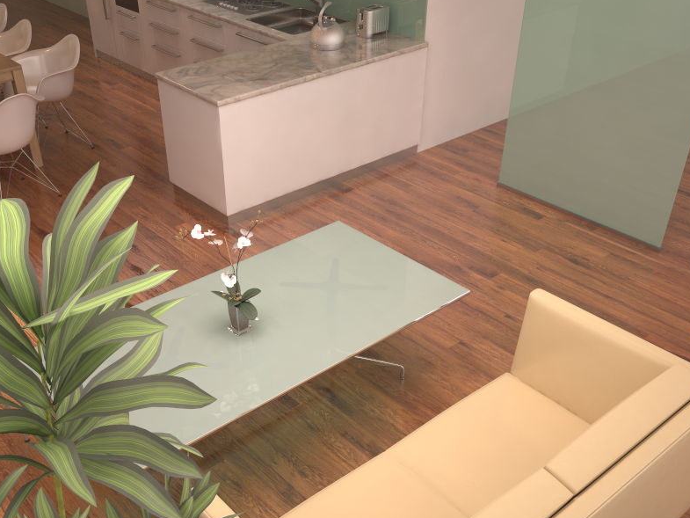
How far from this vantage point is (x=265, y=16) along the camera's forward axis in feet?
22.0

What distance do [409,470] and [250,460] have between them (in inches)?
34.8

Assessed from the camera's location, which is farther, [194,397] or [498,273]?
[498,273]

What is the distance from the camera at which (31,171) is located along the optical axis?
570 centimetres

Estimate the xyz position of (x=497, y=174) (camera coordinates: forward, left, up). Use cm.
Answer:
(620, -118, 65)

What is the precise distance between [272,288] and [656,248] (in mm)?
2804

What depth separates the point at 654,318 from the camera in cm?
454

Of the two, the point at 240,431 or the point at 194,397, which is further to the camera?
the point at 240,431

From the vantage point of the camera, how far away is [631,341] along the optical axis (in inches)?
118

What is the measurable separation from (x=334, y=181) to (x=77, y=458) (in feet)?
15.7

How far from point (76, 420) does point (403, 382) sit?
8.65ft

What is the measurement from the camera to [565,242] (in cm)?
529

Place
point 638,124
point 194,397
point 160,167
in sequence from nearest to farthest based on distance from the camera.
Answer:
1. point 194,397
2. point 638,124
3. point 160,167

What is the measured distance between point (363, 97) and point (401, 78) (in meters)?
0.39

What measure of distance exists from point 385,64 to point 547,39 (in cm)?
115

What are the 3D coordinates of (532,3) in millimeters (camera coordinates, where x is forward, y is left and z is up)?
(5325, -1217, 1653)

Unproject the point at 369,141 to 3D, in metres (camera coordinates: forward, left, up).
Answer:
(6.04, -0.18, 0.89)

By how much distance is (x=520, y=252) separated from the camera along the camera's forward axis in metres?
5.16

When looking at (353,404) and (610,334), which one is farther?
(353,404)

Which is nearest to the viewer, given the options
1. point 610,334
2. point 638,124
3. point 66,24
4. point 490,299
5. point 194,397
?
point 194,397

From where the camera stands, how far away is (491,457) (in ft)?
9.73

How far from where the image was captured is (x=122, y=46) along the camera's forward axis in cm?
819

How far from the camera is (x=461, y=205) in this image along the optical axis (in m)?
5.73
